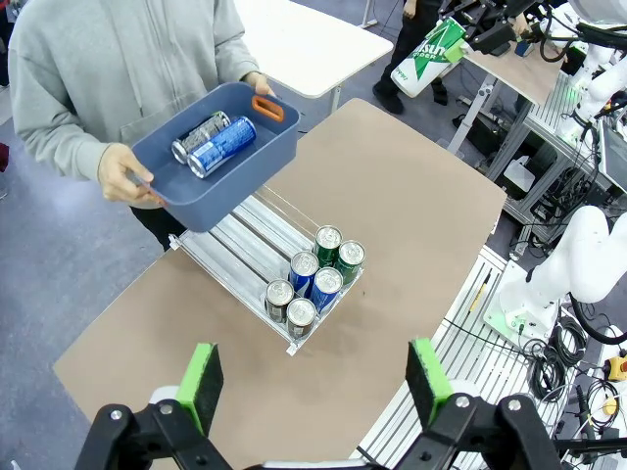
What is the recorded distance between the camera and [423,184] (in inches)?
37.91

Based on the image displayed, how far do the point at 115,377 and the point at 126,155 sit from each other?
457 mm

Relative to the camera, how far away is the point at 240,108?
2.254ft

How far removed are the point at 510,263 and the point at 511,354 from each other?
0.976 ft

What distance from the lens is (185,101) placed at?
0.674 meters

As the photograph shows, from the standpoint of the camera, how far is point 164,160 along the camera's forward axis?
24.60 inches

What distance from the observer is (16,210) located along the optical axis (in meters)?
1.701

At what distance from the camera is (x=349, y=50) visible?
1.291 m

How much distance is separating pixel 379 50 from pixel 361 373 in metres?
1.252

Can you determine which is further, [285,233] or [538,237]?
[538,237]

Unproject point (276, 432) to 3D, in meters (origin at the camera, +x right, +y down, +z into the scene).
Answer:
(-0.076, 0.381, 0.615)

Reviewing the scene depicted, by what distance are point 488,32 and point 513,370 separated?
0.890m

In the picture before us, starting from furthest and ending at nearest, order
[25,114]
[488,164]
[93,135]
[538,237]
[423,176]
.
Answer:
[488,164], [538,237], [423,176], [93,135], [25,114]

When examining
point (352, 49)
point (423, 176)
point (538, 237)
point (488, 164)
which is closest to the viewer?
point (423, 176)

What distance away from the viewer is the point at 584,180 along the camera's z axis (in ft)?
6.827

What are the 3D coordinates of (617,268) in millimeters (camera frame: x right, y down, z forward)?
(644, 66, 550)

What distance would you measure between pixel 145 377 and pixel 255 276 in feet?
1.075

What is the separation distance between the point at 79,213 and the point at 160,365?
1.588 metres

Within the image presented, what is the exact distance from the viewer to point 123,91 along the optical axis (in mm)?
561

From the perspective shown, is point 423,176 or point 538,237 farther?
point 538,237

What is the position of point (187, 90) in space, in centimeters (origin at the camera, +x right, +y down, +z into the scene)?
(-26.9, -30.9, 66.3)

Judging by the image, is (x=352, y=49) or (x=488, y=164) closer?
(x=352, y=49)

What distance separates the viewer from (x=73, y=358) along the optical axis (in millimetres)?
618
